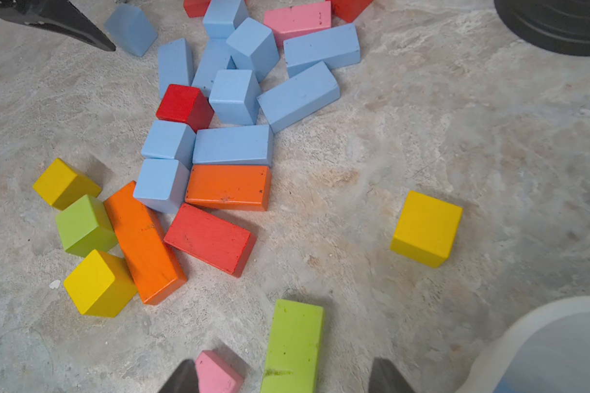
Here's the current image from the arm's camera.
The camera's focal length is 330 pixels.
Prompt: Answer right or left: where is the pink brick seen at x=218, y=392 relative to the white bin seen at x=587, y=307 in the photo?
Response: Left

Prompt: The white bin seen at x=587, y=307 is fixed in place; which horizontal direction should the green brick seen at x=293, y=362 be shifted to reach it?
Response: Right

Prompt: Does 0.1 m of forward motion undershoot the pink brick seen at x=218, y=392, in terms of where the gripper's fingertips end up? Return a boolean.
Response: False

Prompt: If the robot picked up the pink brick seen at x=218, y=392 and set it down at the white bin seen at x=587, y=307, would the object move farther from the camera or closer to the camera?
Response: Closer

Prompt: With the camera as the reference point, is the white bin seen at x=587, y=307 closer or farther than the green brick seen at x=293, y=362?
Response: Closer

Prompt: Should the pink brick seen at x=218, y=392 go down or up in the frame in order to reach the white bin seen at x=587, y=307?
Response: Up

